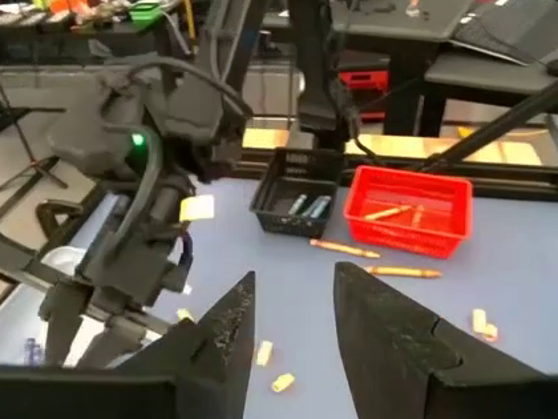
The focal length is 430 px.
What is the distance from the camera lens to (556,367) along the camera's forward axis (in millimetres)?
454

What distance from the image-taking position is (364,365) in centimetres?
8.5

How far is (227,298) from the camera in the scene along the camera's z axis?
84mm

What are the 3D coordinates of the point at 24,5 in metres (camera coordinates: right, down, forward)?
(-1.326, -1.060, 2.123)

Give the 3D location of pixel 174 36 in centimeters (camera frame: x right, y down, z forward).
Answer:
(-54.5, -89.8, 219.4)

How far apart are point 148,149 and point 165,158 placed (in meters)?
0.026

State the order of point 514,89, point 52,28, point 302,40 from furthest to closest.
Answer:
point 52,28 → point 514,89 → point 302,40

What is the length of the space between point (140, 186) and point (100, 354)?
0.392 feet

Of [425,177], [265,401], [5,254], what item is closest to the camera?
[5,254]

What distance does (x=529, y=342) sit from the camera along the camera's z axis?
0.477 m

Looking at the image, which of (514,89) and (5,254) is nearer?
(5,254)

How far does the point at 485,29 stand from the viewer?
3.198 feet

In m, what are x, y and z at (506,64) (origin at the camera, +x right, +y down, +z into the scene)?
(0.467, -0.299, 0.920)

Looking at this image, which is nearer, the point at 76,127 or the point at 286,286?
the point at 76,127

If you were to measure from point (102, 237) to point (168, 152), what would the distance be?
0.079 meters

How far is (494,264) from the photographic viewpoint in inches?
22.25

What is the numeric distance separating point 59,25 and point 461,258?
1.977 metres

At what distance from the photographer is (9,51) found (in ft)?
11.599

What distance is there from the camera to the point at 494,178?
70.5 centimetres

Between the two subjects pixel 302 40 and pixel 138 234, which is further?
pixel 302 40

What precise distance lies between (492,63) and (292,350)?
771mm

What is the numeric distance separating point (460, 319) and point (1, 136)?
3058mm

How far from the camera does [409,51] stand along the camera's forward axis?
0.905m
